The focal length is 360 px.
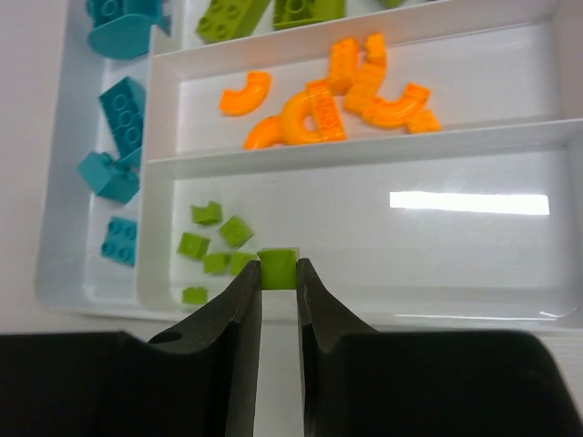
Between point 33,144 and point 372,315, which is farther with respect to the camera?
point 33,144

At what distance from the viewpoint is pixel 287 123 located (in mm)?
242

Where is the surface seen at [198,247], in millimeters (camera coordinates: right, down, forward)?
(-66, 18, 249)

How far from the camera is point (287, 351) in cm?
23.7

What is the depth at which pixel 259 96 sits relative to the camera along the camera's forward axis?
0.259 m

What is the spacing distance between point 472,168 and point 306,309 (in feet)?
0.560

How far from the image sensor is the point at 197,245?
0.820 feet

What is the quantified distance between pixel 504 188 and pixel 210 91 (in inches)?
8.48

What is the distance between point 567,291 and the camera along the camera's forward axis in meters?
0.194

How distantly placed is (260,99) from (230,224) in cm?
9.4

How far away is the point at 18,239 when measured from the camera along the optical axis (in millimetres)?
322

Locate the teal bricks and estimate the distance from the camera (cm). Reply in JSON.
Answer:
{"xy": [123, 113], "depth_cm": 27.6}

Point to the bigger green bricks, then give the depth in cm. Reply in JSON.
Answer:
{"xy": [232, 14], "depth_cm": 25.3}

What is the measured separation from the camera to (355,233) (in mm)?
231

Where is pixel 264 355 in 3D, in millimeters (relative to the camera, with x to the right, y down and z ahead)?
(-19, 90, 241)

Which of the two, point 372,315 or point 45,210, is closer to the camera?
point 372,315

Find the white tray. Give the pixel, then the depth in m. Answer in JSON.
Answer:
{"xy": [437, 256], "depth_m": 0.215}

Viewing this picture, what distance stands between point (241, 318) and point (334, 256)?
0.152 m

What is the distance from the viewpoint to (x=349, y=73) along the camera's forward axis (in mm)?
230

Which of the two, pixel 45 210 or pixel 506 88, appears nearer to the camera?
pixel 506 88
